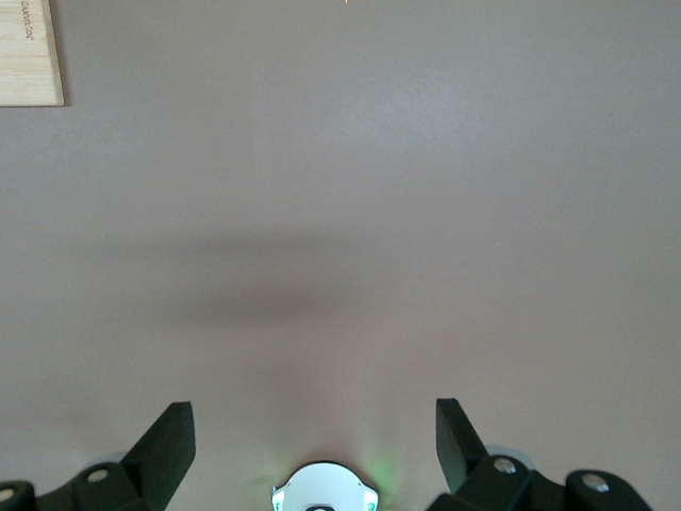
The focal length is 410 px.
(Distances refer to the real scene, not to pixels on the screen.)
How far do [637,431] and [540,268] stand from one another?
1.142 feet

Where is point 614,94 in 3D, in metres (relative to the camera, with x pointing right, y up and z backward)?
(0.388, 0.233, -0.583)

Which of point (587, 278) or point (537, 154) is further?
point (587, 278)

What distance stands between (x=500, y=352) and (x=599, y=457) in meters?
0.272

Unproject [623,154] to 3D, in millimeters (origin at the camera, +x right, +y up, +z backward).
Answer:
(413, 151, -601)

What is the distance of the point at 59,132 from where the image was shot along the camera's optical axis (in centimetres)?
61.5

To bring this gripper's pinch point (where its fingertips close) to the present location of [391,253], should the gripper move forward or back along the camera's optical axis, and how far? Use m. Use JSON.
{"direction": "forward", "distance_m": 0.480}

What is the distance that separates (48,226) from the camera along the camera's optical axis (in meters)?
0.647

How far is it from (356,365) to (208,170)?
39.1 centimetres

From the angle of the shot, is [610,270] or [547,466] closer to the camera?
[610,270]

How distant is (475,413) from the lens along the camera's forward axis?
701 millimetres

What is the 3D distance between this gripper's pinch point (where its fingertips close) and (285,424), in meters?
0.605

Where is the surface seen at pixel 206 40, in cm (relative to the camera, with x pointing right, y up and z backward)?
(-19.4, 30.8, -58.2)

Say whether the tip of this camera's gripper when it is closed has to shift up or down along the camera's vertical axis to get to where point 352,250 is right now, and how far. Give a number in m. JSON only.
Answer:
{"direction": "up", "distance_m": 0.070}

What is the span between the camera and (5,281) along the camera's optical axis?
0.670m

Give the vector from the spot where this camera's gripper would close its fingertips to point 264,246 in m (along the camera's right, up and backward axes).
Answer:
(-0.113, 0.077, -0.483)

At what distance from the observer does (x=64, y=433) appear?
0.732 metres

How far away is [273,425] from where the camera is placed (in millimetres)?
717

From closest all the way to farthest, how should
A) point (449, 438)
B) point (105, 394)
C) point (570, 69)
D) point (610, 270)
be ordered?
point (449, 438), point (570, 69), point (610, 270), point (105, 394)

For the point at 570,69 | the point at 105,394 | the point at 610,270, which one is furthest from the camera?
the point at 105,394

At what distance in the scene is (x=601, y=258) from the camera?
0.636m

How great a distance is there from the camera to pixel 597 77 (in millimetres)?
579

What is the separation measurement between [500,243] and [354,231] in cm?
22.6

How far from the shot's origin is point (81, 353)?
0.696 meters

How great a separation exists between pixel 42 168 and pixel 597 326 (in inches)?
35.81

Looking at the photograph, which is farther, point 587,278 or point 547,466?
point 547,466

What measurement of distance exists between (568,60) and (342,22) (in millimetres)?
323
